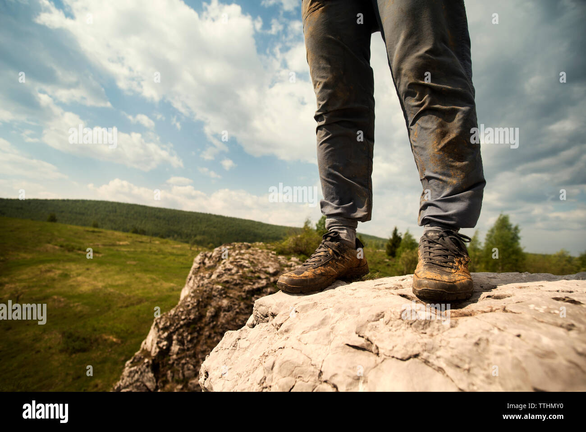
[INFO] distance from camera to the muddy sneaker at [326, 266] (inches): 26.2
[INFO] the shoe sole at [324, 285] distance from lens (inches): 26.4
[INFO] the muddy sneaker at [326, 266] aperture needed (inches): 3.5
